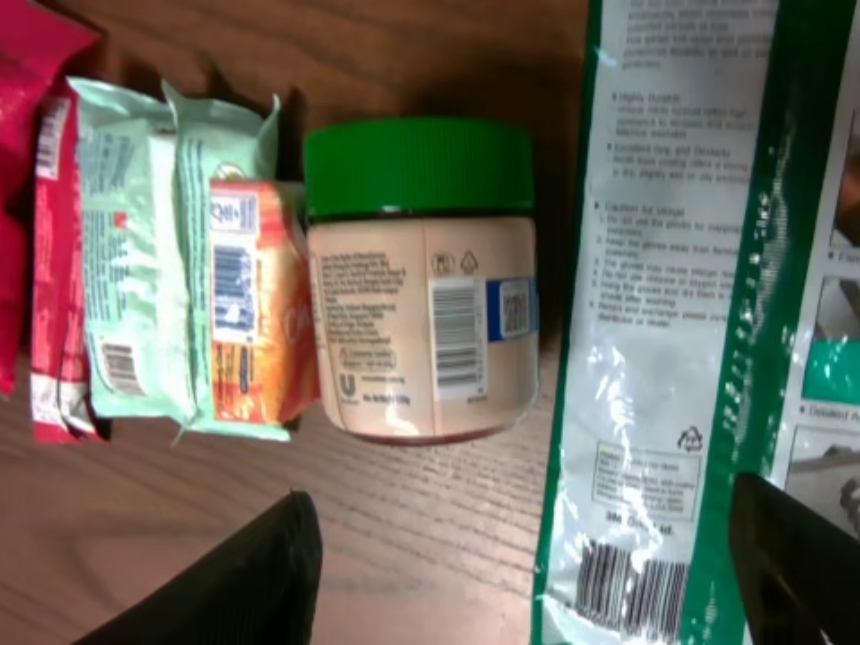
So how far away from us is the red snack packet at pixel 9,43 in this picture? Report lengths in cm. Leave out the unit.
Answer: 21.5
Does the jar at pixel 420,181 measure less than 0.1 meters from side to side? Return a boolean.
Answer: true
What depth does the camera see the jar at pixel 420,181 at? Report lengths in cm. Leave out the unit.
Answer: 14.4
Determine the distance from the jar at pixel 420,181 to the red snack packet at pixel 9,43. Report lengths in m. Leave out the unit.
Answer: 0.191
